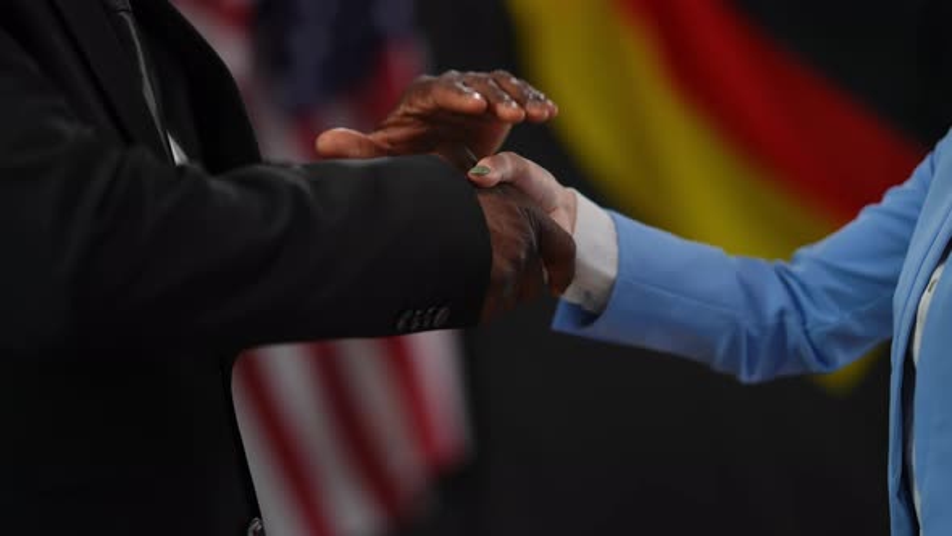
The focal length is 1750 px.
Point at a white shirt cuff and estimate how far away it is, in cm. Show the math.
Location: (592, 257)
Edges: (592, 312), (594, 204)
Apparent size = sqrt((594 - 592)^2 + (312 - 204)^2) = 108 px
Actual size: about 8.5 cm
Distance = focal length * actual size / apparent size = 1750 * 8.5 / 108 = 137.7 cm
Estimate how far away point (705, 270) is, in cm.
140.5
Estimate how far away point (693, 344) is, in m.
1.408
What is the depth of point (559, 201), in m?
1.368
